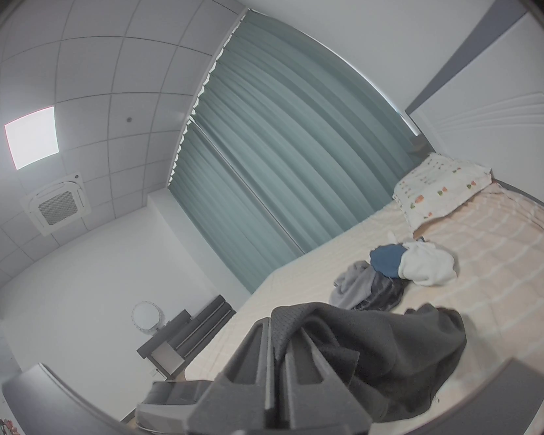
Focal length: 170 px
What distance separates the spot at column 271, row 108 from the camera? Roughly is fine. 1.6 m from the camera.
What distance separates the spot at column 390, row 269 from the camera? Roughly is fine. 0.5 m from the camera.
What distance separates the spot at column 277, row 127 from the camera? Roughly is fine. 1.7 m from the camera.
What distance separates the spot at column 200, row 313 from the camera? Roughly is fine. 2.4 m from the camera.
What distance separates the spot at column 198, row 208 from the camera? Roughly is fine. 2.9 m from the camera.
